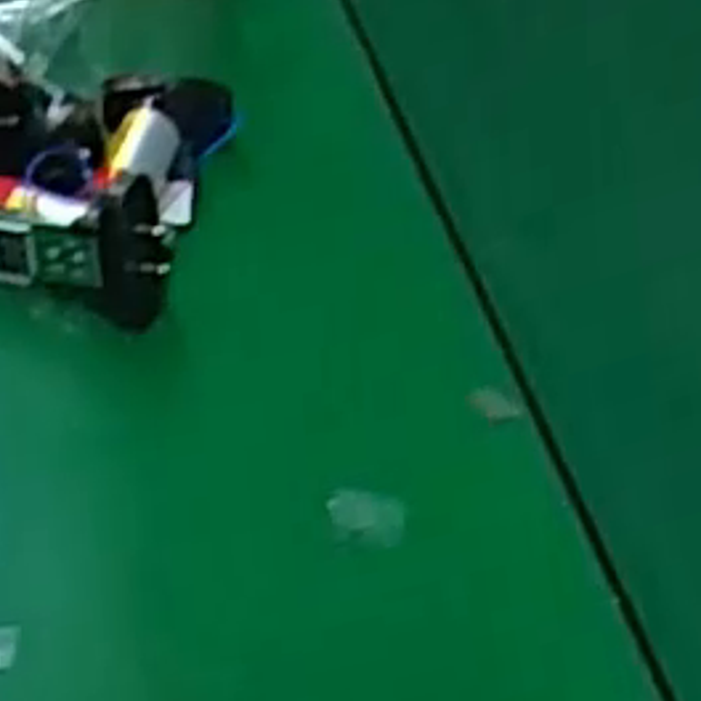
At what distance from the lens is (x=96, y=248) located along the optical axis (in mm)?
349

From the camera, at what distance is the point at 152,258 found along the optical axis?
353 mm

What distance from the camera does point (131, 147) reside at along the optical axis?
37.9cm

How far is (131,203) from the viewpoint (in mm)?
341

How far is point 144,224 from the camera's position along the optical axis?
1.140ft

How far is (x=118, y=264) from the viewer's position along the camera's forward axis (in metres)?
0.352

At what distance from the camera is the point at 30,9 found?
411 millimetres
